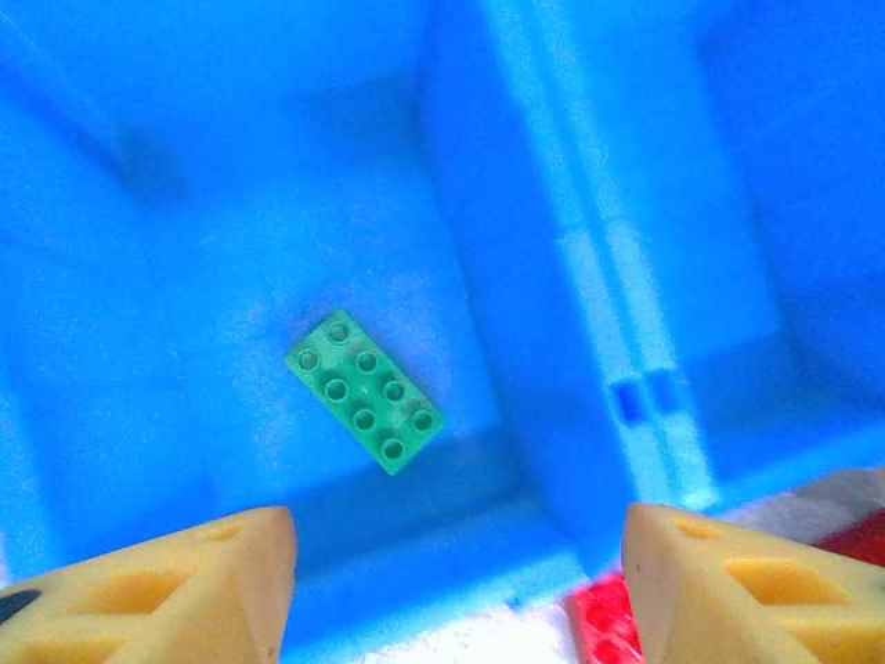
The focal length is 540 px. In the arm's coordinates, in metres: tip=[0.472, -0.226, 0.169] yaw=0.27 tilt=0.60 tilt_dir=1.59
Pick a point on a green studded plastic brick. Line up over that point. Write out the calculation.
Green studded plastic brick: pixel (339, 363)
Where the gripper would land: (403, 462)
Error right in the picture ≈ -0.026 m
Error up in the picture ≈ 0.039 m
Picture right, in the arm's axes = (cos(yaw), sin(yaw)) = (cos(0.27), sin(0.27)) = (0.964, 0.267)
Picture up, in the arm's axes = (-sin(yaw), cos(yaw)) = (-0.267, 0.964)
Move = error right × picture right + error up × picture up = -0.026 × (0.964, 0.267) + 0.039 × (-0.267, 0.964) = (-0.035, 0.031) m
Target = tip + move = (0.472, -0.226) + (-0.035, 0.031) = (0.437, -0.195) m
Length of the move = √((-0.035)² + 0.031²) = 0.047 m
Lined up before the move (within 0.02 m)? 0.047 ≥ 0.02, so no
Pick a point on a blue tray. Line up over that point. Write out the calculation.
Blue tray: pixel (595, 215)
Where the gripper would land: (403, 462)
Error right in the picture ≈ 0.043 m
Error up in the picture ≈ 0.072 m
Picture right, in the arm's axes = (cos(yaw), sin(yaw)) = (cos(0.27), sin(0.27)) = (0.964, 0.267)
Picture up, in the arm's axes = (-sin(yaw), cos(yaw)) = (-0.267, 0.964)
Move = error right × picture right + error up × picture up = 0.043 × (0.964, 0.267) + 0.072 × (-0.267, 0.964) = (0.022, 0.081) m
Target = tip + move = (0.472, -0.226) + (0.022, 0.081) = (0.494, -0.145) m
Length of the move = √(0.022² + 0.081²) = 0.084 m
Lined up before the move (within 0.02 m)? 0.084 ≥ 0.02, so no
